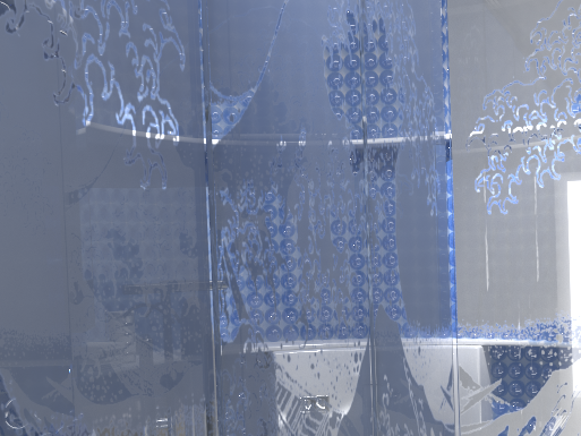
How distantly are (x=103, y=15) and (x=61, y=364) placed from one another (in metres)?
0.66

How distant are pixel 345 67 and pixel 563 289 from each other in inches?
57.4

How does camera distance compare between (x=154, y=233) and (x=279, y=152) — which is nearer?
(x=154, y=233)

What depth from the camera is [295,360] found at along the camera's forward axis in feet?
8.72

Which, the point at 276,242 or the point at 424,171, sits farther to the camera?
the point at 424,171

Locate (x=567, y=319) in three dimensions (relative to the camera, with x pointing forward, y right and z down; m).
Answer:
(3.98, 1.12, 0.41)

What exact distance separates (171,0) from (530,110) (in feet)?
7.34

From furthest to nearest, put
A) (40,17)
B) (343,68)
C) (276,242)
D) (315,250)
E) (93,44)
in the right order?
(343,68) → (315,250) → (276,242) → (93,44) → (40,17)

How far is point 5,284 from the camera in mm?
1632

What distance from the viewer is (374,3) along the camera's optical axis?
3.39 meters

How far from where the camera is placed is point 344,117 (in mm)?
3128

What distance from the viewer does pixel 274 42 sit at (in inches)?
104

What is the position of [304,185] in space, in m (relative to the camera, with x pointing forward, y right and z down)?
(2.78, 0.04, -0.09)

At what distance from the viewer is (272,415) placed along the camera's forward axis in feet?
8.21

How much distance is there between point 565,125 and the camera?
4.01 meters

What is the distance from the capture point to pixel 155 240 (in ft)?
6.80

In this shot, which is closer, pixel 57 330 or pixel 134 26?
pixel 57 330

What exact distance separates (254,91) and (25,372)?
1067 millimetres

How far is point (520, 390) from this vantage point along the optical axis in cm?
405

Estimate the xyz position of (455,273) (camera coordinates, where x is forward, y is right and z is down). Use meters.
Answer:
(4.16, 0.69, 0.23)

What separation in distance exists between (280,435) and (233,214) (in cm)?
60

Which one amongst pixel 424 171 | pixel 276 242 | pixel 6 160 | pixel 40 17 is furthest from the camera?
pixel 424 171

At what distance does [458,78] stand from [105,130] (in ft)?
8.26
